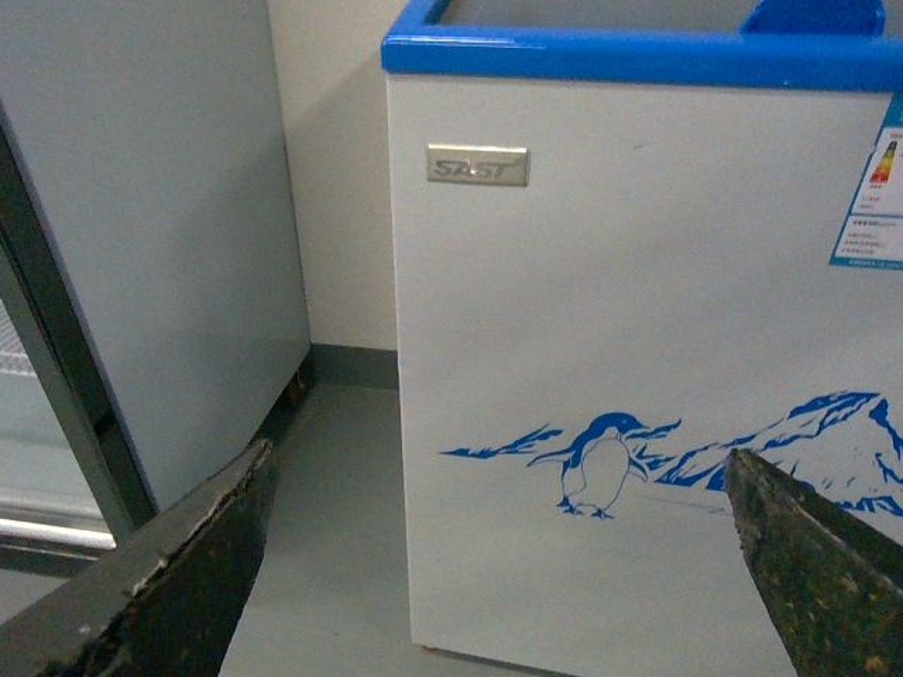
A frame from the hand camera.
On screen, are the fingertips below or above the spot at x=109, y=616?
above

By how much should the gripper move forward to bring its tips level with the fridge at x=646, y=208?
29.4cm

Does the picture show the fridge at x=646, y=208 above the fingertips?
yes

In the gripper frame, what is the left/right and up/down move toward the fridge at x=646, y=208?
right 12.3cm; down 3.8cm

